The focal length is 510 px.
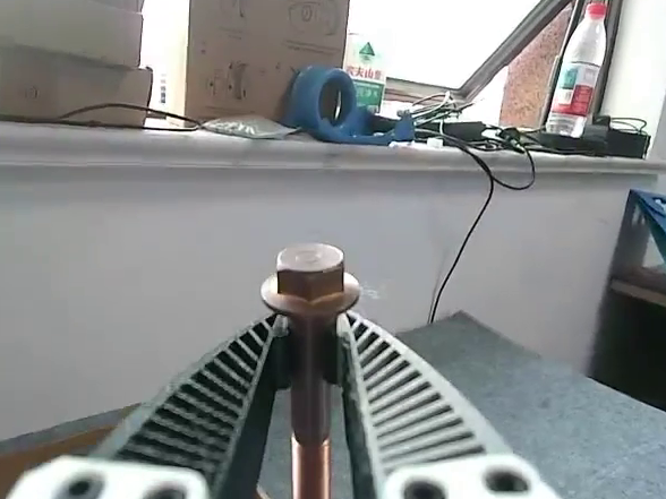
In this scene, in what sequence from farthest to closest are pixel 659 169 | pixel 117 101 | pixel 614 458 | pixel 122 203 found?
pixel 659 169 → pixel 614 458 → pixel 122 203 → pixel 117 101

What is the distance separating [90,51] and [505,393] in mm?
529

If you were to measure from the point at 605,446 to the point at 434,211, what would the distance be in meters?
0.337

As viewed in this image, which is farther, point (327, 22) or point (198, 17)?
point (327, 22)

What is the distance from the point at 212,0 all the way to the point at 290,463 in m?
0.418

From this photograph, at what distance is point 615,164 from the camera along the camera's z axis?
0.955 metres

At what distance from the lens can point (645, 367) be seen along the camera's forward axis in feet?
3.930

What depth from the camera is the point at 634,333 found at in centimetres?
120.5

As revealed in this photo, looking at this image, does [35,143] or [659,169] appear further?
[659,169]

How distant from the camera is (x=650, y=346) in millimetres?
1181

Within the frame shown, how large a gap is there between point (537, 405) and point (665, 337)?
2.570ft

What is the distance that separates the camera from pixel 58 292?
0.432 meters

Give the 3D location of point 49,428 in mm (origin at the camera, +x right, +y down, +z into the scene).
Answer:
(-256, 161, 458)

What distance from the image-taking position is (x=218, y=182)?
0.493 metres

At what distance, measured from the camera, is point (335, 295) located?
12.6 cm

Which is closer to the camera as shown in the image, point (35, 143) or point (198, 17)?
point (35, 143)

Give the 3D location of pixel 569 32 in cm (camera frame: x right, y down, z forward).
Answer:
(51.6, -47.6, 112.9)

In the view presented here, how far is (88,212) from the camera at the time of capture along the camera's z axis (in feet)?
1.406

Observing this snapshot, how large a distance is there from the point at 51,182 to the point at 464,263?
56.6 cm

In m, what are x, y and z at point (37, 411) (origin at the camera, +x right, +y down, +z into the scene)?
(-0.261, 0.143, 0.449)

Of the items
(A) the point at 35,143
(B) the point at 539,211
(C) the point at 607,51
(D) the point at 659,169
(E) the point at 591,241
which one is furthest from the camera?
(C) the point at 607,51

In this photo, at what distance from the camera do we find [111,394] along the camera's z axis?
48.6 centimetres

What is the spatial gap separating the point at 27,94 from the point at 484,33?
1163mm
